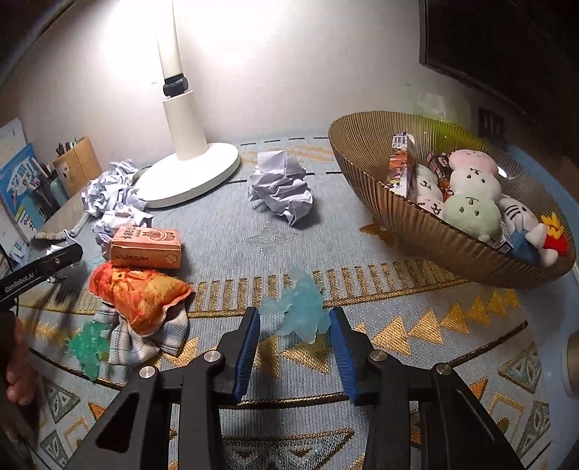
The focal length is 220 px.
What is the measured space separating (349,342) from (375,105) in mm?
407

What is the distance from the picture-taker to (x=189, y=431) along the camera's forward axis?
0.133 feet

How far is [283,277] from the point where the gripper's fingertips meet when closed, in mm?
38

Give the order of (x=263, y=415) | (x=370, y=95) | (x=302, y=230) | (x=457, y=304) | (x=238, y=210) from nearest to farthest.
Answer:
1. (x=263, y=415)
2. (x=457, y=304)
3. (x=302, y=230)
4. (x=238, y=210)
5. (x=370, y=95)

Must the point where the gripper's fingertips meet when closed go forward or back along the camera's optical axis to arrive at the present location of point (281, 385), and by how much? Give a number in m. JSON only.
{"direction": "back", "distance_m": 0.019}

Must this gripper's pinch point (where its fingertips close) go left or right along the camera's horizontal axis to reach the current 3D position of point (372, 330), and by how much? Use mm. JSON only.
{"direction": "right", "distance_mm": 50}

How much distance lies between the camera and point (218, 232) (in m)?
0.196

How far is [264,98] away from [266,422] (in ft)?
1.334

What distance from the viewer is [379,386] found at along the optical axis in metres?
0.060

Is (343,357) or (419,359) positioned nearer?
(343,357)

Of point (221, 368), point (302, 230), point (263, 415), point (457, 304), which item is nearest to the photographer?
point (221, 368)

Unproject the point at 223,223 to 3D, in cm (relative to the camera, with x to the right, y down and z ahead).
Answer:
(-6.6, -3.1, 20.4)

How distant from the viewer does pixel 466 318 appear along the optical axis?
124 millimetres

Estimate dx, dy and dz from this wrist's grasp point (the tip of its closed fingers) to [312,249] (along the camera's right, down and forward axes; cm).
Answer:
(1.5, -4.1, 4.7)

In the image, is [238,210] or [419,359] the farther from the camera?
[238,210]

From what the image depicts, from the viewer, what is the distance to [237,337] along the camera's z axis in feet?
0.290

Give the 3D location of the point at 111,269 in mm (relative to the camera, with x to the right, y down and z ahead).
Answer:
(-134, 10, 126)

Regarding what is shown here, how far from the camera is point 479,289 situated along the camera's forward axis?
13.7cm

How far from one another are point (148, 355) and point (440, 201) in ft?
0.857

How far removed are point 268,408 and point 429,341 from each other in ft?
0.354

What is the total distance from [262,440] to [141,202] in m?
0.260

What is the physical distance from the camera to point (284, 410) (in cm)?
10.0

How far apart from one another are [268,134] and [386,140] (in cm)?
20.7

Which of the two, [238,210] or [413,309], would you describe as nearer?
[413,309]

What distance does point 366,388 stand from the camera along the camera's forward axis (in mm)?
61

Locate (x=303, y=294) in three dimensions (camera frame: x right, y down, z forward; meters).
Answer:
(0.007, 0.023, 0.134)

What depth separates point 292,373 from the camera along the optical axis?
0.115m
